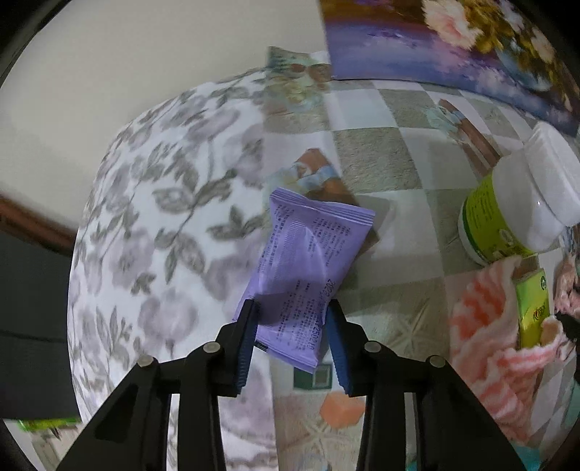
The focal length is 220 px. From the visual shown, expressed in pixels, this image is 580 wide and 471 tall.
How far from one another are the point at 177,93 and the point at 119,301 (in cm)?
31.4

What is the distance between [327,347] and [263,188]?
12.5 centimetres

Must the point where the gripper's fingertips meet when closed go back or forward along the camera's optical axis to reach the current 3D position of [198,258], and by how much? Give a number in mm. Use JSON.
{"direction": "forward", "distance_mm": 35}

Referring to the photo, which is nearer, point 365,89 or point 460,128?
point 460,128

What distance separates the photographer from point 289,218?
119 mm

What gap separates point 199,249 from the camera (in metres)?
0.167

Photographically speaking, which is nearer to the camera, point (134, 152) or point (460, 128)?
point (460, 128)

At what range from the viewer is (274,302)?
0.121m

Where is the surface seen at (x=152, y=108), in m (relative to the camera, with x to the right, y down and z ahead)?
(-0.228, -0.235, 0.266)

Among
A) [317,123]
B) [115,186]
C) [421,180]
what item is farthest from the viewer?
[115,186]

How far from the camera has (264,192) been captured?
16.9 cm

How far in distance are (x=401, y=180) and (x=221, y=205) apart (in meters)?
0.144

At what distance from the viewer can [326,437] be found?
107 mm

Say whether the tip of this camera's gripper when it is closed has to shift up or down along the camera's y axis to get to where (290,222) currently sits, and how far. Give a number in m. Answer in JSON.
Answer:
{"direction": "up", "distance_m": 0.049}

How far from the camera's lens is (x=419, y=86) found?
17.3 cm

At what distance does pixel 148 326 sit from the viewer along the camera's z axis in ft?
0.521

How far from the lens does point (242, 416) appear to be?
0.408ft

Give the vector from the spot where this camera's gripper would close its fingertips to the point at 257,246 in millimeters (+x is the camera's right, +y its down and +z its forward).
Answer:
(-22, -36, 27)

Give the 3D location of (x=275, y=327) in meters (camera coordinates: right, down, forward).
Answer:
(-0.008, 0.045, 0.122)

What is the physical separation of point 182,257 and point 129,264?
0.074m

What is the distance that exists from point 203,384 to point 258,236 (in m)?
0.114

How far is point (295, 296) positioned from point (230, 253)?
66 millimetres

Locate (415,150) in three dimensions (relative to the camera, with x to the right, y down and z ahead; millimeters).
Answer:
(108, -84, 153)

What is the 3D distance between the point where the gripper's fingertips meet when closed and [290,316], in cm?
1.1

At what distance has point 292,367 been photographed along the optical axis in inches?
4.78

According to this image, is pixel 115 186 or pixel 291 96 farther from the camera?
pixel 115 186

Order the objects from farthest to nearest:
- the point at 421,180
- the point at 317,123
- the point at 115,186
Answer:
the point at 115,186 > the point at 317,123 > the point at 421,180
